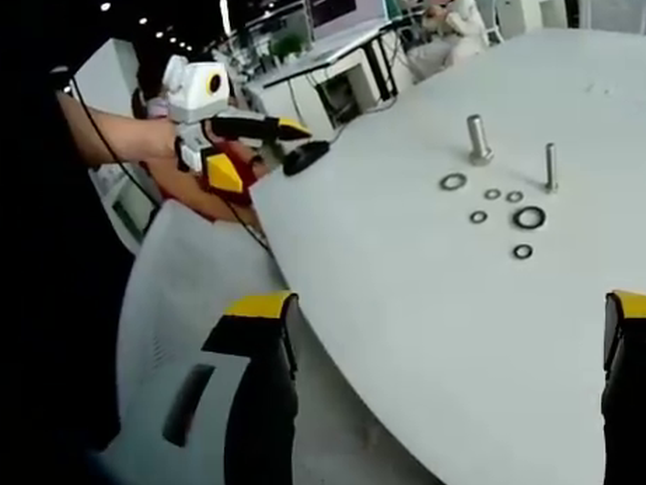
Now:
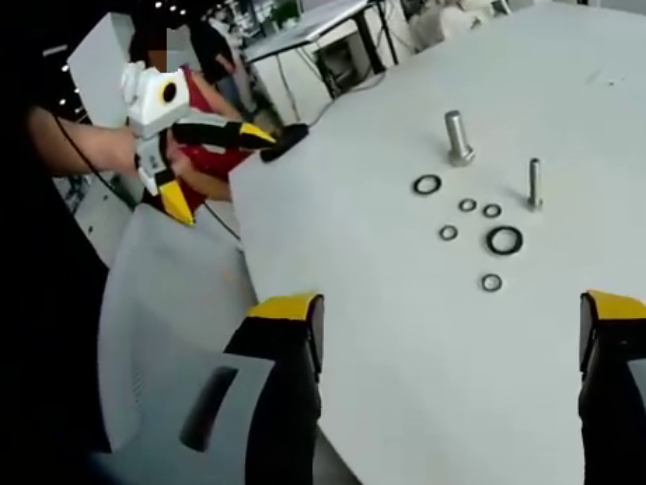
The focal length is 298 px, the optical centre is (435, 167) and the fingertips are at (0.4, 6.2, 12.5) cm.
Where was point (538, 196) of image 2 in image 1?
[555, 180]
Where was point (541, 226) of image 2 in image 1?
[561, 204]
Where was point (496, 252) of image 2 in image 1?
[523, 227]
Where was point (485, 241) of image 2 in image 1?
[512, 220]
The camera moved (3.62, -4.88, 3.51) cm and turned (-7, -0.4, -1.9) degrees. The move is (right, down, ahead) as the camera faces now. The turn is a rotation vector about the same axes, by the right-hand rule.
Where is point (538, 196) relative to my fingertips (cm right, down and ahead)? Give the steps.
Match in image 1: (555, 180)
Lens distortion: small
Corrected for the turn = (555, 180) rotated by (7, 0.4, 1.9) degrees = (558, 148)
Disparity in y = 148 - 196 = -48 px
Pixels from centre = 148 - 167 = -19 px
Depth = (focal length * move down - pixels from centre * move ahead) / disparity = (298 * (-4.88) - (-19) * 3.51) / (-48) = (-1454.24 - (-66.69)) / (-48) = -1387.55 / (-48) = 28.9 cm
Right of the camera: about 10.5 cm
Down from the camera: about 3.0 cm
From the fingertips = (right, down, depth) - fingertips = (10.5, 3.0, 28.9) - (0.4, 6.2, 12.5) = (10.1, -3.2, 16.4) cm
Is that point where the fingertips would close? no
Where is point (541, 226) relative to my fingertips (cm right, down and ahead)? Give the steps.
Match in image 1: (561, 204)
Lens distortion: small
Corrected for the turn = (561, 204) rotated by (7, 0.4, 1.9) degrees = (562, 172)
Disparity in y = 172 - 226 = -54 px
Pixels from centre = 172 - 167 = 5 px
Depth = (focal length * move down - pixels from centre * move ahead) / disparity = (298 * (-4.88) - 5 * 3.51) / (-54) = (-1454.24 - 17.55) / (-54) = -1471.79 / (-54) = 27.3 cm
Right of the camera: about 10.3 cm
Down from the camera: about 5.7 cm
From the fingertips = (right, down, depth) - fingertips = (10.3, 5.7, 27.3) - (0.4, 6.2, 12.5) = (9.9, -0.5, 14.8) cm
Is that point where the fingertips would close? no
